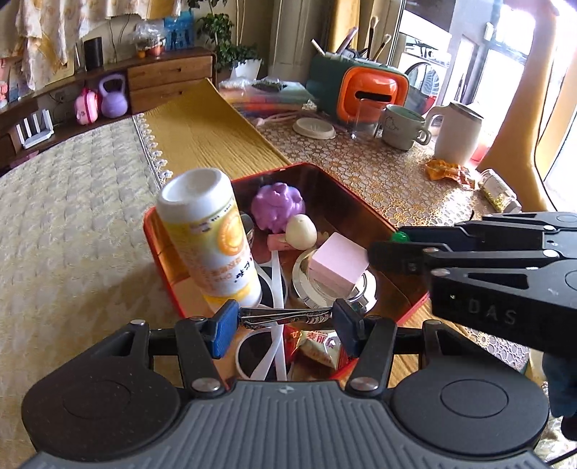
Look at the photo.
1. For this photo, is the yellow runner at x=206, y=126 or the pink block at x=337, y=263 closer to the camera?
The pink block.
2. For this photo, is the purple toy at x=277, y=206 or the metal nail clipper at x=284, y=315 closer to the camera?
The metal nail clipper.
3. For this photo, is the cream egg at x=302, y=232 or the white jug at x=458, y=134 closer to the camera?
The cream egg.
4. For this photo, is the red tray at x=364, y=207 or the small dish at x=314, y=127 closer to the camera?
The red tray.
